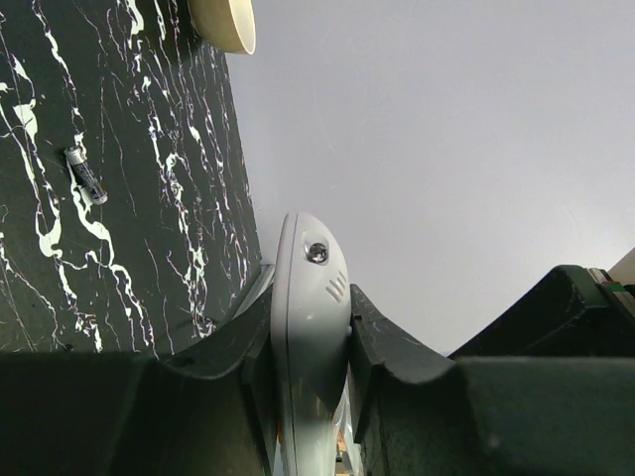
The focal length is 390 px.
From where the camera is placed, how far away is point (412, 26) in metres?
0.632

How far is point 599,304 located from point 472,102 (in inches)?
23.65

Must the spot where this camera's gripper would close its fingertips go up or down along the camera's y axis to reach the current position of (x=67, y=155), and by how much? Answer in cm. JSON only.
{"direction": "up", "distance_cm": 7.7}

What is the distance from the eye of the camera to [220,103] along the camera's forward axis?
22.36 inches

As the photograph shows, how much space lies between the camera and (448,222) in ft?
2.373

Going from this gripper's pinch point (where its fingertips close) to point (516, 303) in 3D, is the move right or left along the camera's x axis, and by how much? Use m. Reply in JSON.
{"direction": "right", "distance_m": 0.085}

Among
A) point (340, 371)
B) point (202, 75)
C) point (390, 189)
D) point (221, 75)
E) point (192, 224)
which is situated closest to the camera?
point (340, 371)

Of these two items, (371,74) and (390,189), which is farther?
(390,189)

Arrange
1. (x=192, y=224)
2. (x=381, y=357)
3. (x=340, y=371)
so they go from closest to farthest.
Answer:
(x=381, y=357), (x=340, y=371), (x=192, y=224)

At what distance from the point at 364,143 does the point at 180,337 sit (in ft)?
1.528

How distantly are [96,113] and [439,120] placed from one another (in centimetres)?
54.7

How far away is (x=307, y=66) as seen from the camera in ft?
2.178

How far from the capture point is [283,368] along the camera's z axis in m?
0.096

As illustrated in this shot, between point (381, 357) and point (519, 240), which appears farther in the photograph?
point (519, 240)

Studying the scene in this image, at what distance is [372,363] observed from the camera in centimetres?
7.4

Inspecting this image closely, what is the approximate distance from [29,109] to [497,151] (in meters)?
0.667

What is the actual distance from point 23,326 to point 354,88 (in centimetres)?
59.6

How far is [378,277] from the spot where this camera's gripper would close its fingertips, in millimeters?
632

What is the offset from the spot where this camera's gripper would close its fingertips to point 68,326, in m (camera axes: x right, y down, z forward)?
(-0.162, 0.036, 0.102)

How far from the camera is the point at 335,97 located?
0.676 m

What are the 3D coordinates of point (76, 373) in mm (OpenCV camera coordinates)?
(-21, 11, 33)

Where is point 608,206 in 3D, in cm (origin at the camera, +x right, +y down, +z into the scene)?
(52.0, -6.3, 68.7)

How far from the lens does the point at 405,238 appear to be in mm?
740

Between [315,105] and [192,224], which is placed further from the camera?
[315,105]

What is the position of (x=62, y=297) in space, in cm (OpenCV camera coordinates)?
(-16.6, 3.6, 24.7)

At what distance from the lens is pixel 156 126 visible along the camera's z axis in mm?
381

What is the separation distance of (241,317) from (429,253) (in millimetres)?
680
